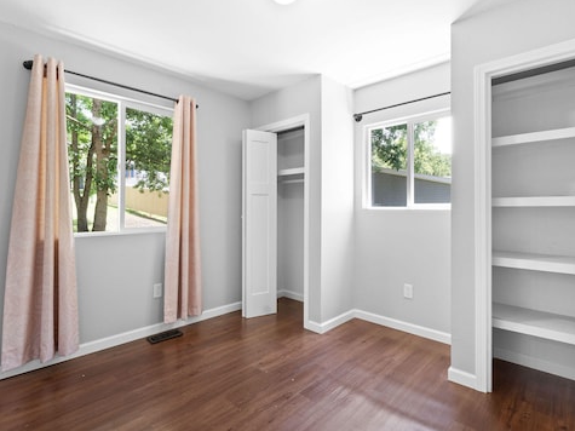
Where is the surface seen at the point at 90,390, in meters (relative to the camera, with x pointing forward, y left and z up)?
(2.06, 1.30, -1.15)

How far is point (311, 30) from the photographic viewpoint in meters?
2.31

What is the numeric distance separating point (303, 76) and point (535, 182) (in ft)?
6.89

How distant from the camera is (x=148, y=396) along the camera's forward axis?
2022 millimetres

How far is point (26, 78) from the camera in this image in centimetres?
217

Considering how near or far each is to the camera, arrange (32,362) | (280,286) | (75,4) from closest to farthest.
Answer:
(75,4) → (32,362) → (280,286)

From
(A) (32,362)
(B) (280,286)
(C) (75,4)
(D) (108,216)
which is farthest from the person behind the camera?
(B) (280,286)

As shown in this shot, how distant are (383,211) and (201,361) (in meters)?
2.16

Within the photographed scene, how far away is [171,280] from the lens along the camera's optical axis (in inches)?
116

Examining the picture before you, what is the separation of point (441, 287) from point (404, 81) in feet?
6.35

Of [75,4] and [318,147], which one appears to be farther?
[318,147]

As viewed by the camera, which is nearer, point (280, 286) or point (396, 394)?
point (396, 394)

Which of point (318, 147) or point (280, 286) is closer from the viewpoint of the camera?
point (318, 147)

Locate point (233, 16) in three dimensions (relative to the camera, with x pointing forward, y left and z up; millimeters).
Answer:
(2100, 374, 1354)

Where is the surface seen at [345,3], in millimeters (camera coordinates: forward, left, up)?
(1994, -361, 1343)

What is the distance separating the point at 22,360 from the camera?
2123 mm

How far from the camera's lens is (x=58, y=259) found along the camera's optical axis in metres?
2.27

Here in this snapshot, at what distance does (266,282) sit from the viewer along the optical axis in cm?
365

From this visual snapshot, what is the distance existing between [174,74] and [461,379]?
3.44m

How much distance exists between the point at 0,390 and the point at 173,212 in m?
1.70

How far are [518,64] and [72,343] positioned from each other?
359cm

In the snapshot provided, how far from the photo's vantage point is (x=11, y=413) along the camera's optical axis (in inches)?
71.1

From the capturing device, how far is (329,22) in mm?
2208
